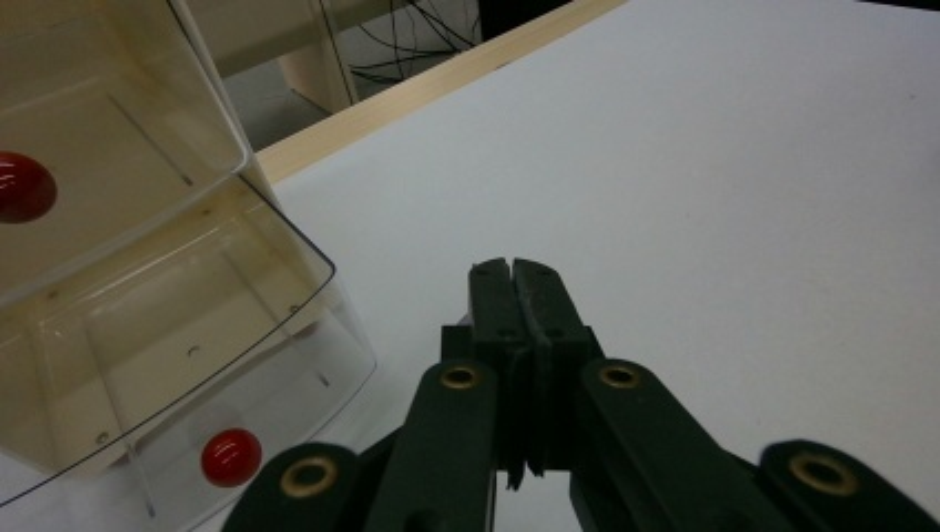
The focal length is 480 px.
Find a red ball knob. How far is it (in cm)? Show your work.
Pixel: (233, 448)
Edge pixels: (231, 428), (231, 486)
Size in pixels = 486 - 428 = 58 px
Actual size ≈ 1.7 cm
Distance from the camera = focal length × actual size / size in pixels = 480 × 1.7 / 58 = 14.1 cm
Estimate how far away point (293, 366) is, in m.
0.240
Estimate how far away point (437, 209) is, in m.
0.315
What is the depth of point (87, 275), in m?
0.263
